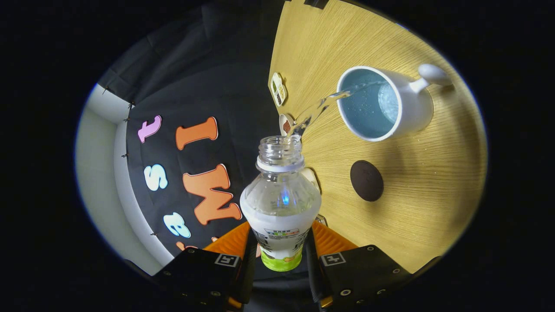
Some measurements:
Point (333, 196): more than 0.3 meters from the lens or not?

Yes.

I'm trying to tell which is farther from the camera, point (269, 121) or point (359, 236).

Point (269, 121).

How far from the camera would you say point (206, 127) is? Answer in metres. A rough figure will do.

0.78 meters.

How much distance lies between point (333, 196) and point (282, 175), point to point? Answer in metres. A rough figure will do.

0.44 meters.

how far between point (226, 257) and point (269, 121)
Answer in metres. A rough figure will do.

0.83 meters.

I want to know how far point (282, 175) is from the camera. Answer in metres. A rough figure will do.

0.09 meters.

